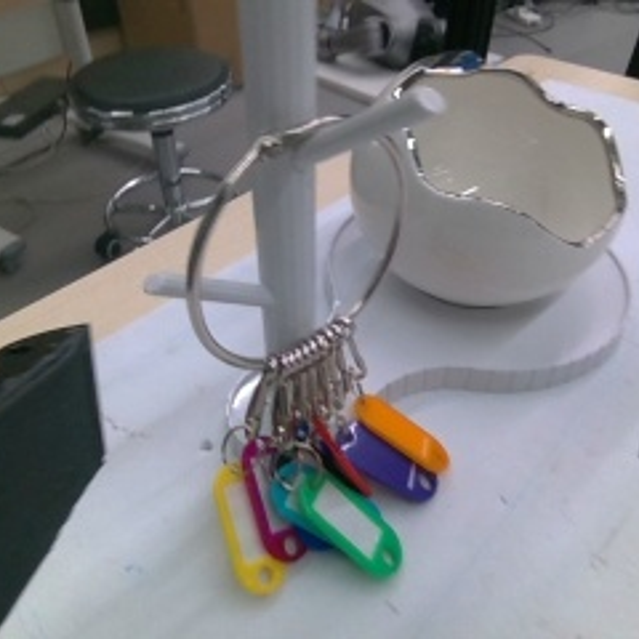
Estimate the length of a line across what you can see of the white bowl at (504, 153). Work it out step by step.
Real size ≈ 10.8 cm
Edges: (394, 143), (606, 249)
Apparent size = sqrt((606 - 394)^2 + (249 - 143)^2) = 237 px
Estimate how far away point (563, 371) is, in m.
0.280
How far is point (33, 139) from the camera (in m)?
1.894
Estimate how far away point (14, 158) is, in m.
1.805
